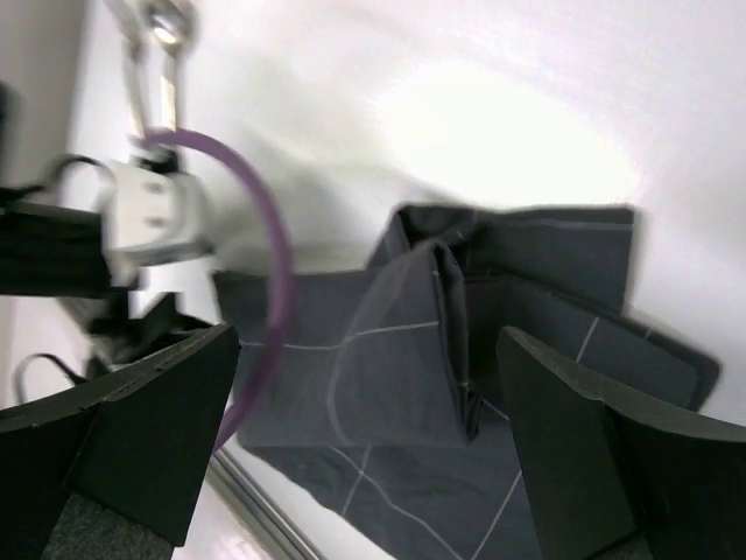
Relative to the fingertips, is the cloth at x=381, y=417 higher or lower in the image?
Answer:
lower
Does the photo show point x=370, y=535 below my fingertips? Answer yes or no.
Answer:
yes
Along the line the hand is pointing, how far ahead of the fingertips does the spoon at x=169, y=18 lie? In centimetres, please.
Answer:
34.0 cm
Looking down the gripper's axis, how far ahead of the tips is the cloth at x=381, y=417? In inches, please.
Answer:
0.6 in
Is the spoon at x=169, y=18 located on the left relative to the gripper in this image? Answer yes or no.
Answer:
yes
